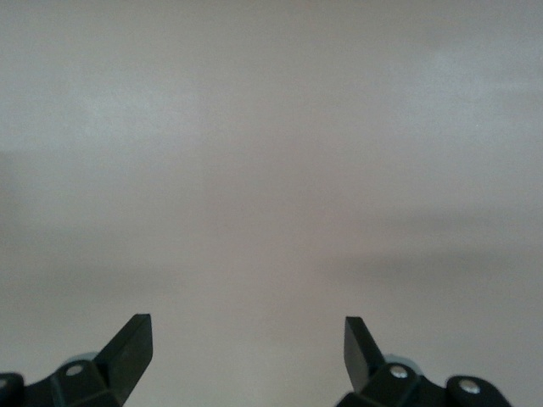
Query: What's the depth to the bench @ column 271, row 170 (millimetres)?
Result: 513 mm.
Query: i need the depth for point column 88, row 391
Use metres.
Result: 0.096 m.
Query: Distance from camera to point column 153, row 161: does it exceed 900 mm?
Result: No.
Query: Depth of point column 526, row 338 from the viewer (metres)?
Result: 0.537 m.
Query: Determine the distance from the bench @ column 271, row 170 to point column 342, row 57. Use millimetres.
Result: 197 mm.
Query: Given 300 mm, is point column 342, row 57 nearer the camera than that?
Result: No.
